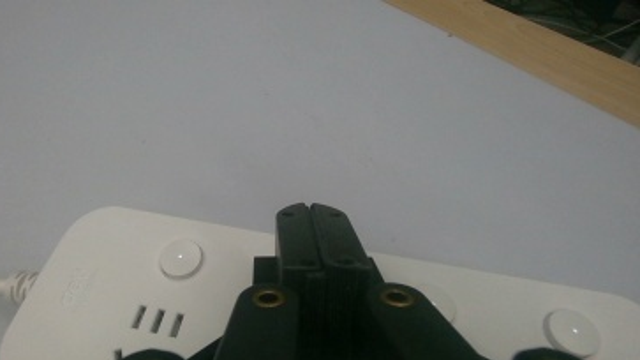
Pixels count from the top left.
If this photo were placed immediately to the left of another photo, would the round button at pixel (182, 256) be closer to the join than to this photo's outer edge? no
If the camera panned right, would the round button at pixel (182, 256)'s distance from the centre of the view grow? yes
